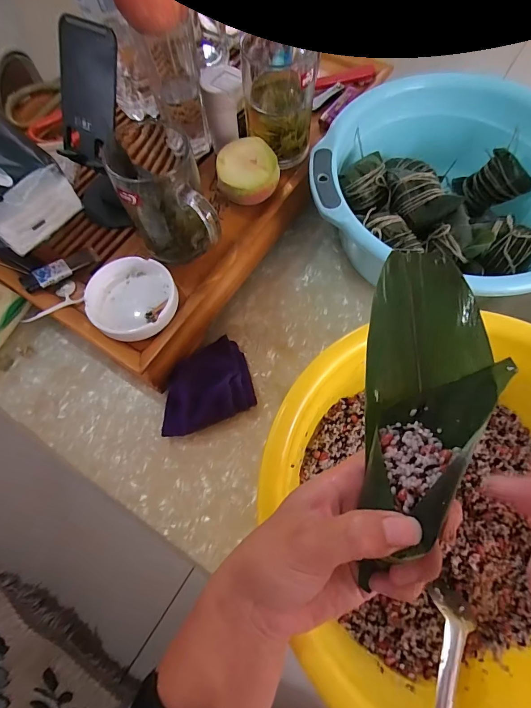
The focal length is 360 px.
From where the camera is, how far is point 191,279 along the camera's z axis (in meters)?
0.389

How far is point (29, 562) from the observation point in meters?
0.759

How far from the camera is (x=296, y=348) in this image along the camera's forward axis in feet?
1.422

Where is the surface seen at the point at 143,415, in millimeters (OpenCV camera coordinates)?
(-139, 70, 409)

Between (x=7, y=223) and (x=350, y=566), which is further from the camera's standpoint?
(x=7, y=223)

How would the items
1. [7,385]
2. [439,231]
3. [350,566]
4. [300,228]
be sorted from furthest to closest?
[300,228] > [7,385] > [439,231] > [350,566]

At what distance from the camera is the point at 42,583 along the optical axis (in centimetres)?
74.3

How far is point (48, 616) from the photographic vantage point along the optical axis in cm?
61.5

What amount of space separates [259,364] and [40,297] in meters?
0.246

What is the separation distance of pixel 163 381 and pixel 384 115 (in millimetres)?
414

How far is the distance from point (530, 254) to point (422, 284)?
243mm

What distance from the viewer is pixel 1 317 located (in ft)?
1.375

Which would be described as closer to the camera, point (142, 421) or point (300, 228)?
point (142, 421)

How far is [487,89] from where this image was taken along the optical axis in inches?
16.52

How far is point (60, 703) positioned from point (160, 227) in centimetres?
65.6

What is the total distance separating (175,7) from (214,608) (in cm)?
47.1

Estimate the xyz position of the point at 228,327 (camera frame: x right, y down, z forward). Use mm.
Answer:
(-45, -33, 438)

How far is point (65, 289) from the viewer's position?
0.386 m

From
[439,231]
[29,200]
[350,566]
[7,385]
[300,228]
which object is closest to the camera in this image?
[350,566]

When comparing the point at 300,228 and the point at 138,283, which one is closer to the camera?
the point at 138,283

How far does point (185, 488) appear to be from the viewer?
0.379m

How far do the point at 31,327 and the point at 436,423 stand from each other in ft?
1.486

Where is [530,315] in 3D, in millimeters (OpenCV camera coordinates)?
(356, -52, 480)
